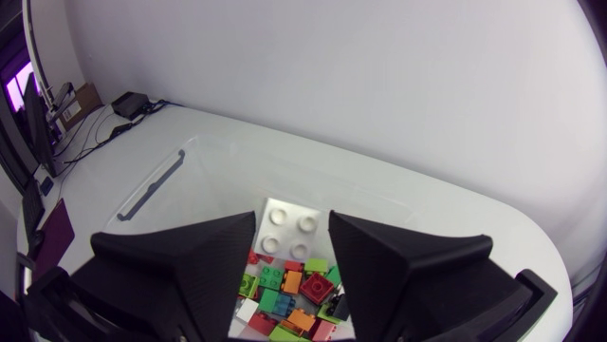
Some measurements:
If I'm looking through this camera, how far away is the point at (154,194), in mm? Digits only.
220
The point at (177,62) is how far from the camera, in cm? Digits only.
56.4
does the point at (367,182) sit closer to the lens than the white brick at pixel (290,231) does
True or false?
False
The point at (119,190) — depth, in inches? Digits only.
16.5
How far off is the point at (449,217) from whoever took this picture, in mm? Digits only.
336
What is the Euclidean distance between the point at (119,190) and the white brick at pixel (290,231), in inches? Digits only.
21.3
